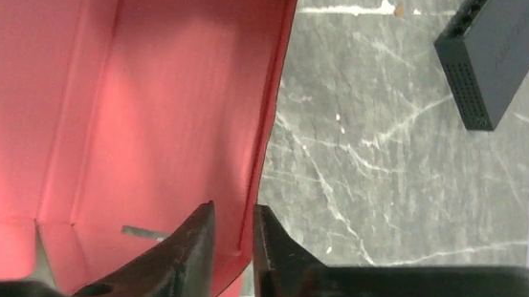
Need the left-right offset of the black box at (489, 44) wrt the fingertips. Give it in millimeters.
Right by 205 mm
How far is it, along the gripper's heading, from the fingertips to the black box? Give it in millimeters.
217 mm
